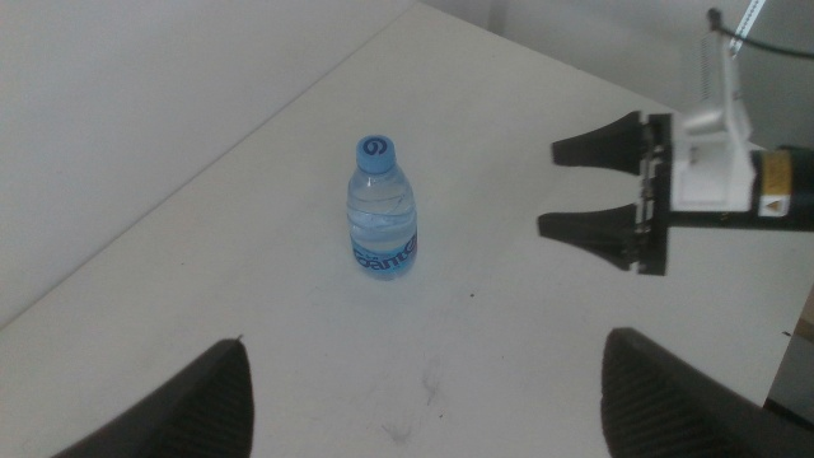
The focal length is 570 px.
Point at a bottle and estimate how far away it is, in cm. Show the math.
Position in the image: (380, 209)
Endpoints: (346, 204), (415, 204)
Size in the image = 415 - 346 = 69 px
Real size ~ 6.3 cm
Depth = focal length * real size / size in the image = 570 * 6.3 / 69 = 52.0 cm
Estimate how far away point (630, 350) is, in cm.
10.4
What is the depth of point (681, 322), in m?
0.546
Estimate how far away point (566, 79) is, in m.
0.751
